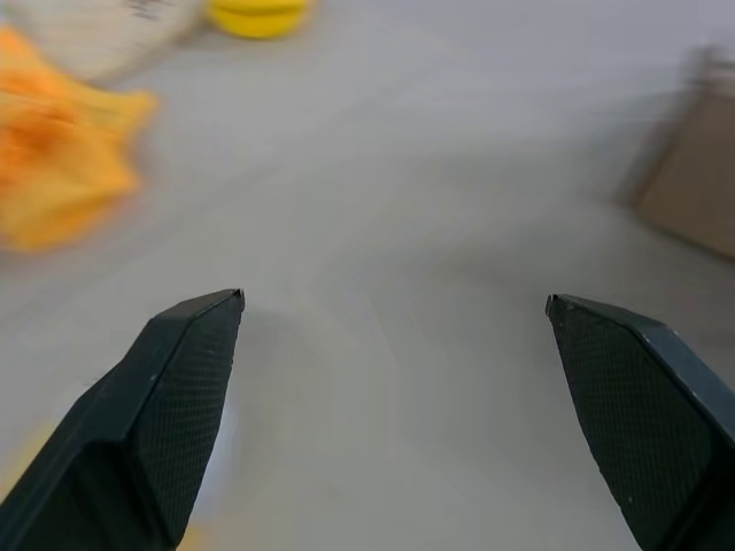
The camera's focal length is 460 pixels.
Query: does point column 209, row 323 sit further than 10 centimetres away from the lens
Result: No.
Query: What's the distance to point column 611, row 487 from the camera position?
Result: 7.6 centimetres.
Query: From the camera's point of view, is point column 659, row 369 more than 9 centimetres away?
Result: No.
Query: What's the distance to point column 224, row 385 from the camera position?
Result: 9.0 centimetres.
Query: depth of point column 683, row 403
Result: 6.1 centimetres.
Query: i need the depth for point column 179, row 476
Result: 6.9 centimetres.
